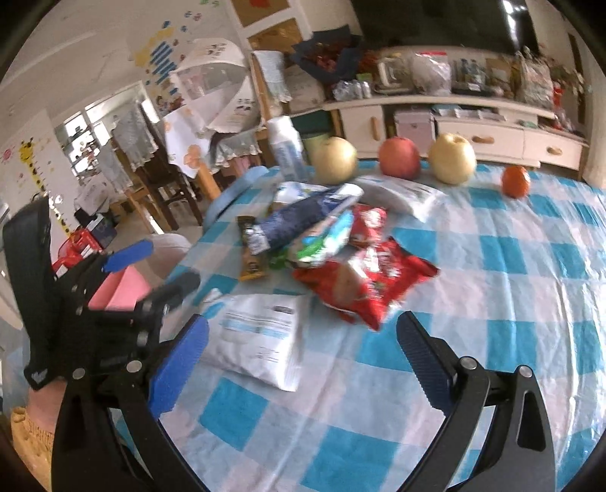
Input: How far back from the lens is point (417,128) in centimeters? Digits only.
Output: 101.2
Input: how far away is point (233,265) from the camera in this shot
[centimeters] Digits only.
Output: 31.0
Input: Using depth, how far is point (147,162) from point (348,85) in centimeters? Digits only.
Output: 132.6
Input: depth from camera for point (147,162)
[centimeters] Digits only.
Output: 120.7
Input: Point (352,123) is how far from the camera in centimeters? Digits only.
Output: 118.2
